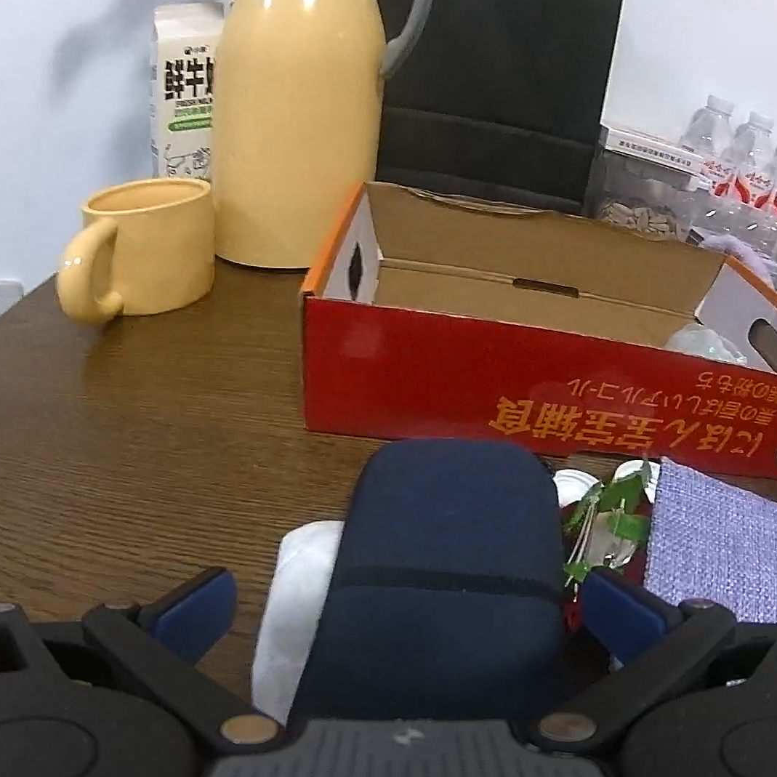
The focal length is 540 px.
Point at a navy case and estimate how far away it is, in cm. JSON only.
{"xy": [451, 570], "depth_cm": 15.0}
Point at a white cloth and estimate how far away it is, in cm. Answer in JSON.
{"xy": [298, 578], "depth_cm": 18.2}
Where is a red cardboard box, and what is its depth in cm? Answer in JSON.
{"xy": [560, 387], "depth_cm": 23.4}
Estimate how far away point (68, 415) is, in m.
0.246
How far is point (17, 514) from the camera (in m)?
0.191
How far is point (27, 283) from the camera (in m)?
0.709
